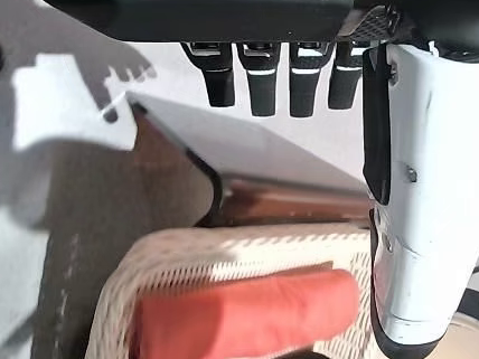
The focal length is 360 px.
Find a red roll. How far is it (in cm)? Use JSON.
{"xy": [245, 324], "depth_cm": 28.8}
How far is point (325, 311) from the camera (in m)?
0.337
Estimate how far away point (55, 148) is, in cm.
50.3
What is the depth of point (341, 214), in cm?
39.4
